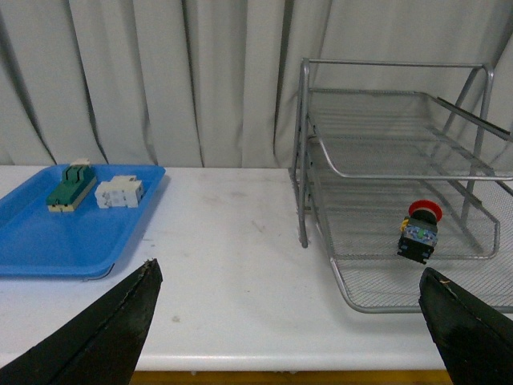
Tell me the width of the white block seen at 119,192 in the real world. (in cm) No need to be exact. That'd be about 8 centimetres.
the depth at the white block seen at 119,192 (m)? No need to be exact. Looks like 0.57 metres.
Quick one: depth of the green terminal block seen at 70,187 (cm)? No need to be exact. The camera is 60 centimetres from the green terminal block seen at 70,187.
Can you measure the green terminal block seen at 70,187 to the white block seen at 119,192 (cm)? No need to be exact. roughly 11 centimetres
